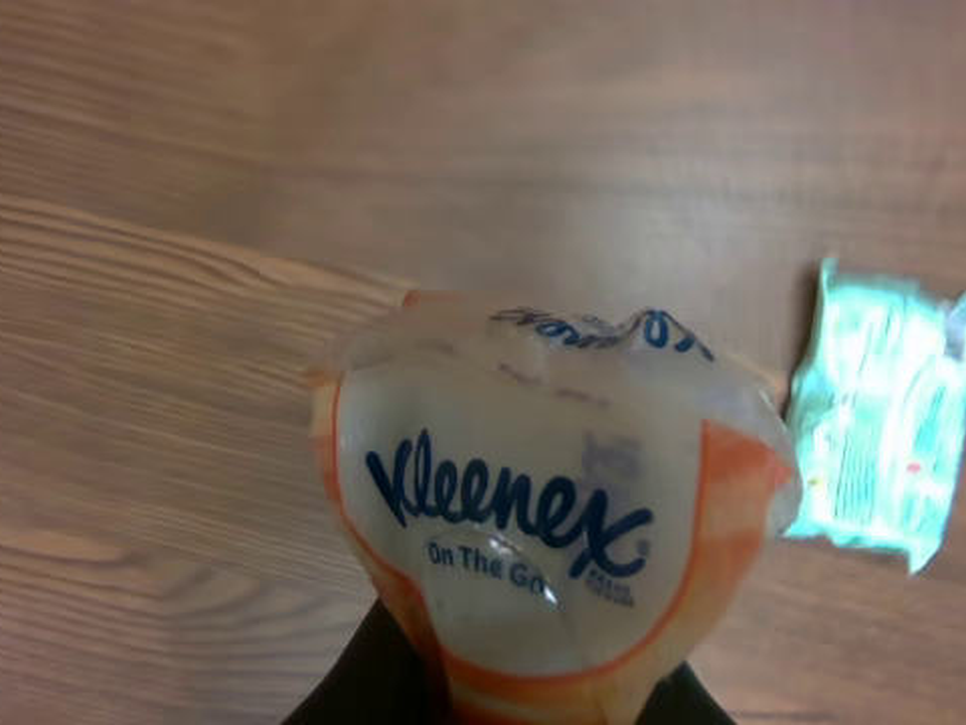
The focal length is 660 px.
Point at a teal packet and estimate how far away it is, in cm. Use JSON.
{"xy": [894, 361], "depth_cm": 27.4}
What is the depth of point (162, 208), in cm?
30.6
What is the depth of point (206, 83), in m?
0.298
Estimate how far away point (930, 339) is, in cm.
27.5
